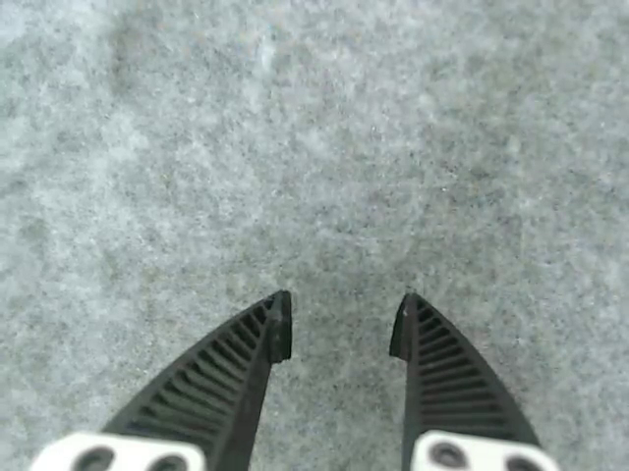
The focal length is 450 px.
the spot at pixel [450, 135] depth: 141 mm
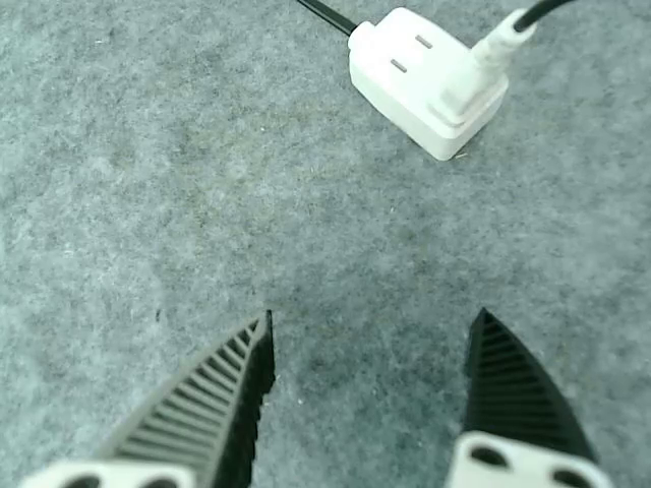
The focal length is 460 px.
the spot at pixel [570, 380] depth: 138 mm
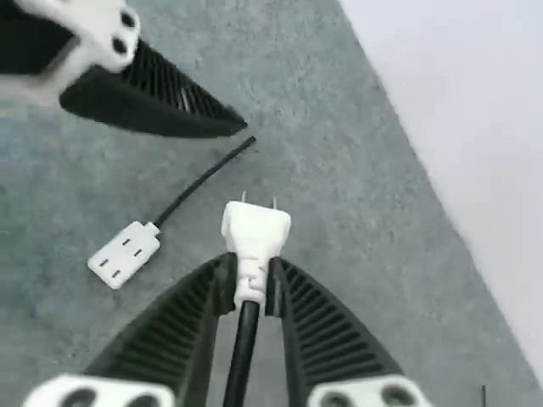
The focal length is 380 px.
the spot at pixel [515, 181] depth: 428 mm
